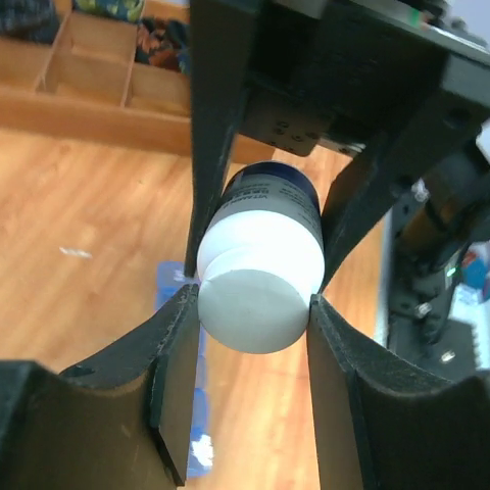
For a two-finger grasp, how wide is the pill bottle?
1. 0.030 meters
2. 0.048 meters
2
